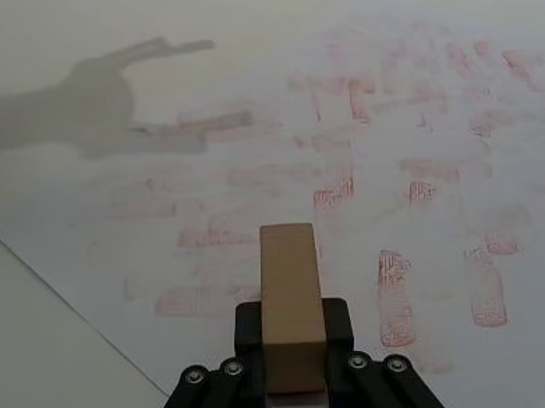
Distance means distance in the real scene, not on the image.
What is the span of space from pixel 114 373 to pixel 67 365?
17mm

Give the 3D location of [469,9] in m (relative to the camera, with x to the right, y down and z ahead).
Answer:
(0.126, -0.126, 0.343)

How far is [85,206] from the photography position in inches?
9.35

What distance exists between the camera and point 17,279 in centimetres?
21.3

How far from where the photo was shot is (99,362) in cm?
18.6

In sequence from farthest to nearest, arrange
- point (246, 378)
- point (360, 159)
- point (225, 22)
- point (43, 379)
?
point (225, 22)
point (360, 159)
point (43, 379)
point (246, 378)

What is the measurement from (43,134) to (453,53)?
225 mm

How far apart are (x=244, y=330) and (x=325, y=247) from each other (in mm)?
63

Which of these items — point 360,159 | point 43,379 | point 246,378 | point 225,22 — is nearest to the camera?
point 246,378

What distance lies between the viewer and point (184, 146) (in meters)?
0.259

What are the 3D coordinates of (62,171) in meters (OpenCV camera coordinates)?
(-0.097, -0.015, 0.252)

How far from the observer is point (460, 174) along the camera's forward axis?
0.239 m

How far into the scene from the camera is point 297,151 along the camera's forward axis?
252 mm

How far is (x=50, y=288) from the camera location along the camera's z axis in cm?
20.9

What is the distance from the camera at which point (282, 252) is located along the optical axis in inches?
6.76

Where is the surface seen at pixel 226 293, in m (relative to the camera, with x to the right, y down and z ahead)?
(-0.017, 0.032, 0.202)

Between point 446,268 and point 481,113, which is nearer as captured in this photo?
point 446,268

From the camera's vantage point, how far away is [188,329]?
0.193 metres

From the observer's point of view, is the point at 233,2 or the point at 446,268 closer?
the point at 446,268

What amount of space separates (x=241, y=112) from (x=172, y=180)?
5.4cm

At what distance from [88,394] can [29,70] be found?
0.209m

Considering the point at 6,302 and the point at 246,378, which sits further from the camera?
the point at 6,302

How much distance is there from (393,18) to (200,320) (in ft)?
0.761
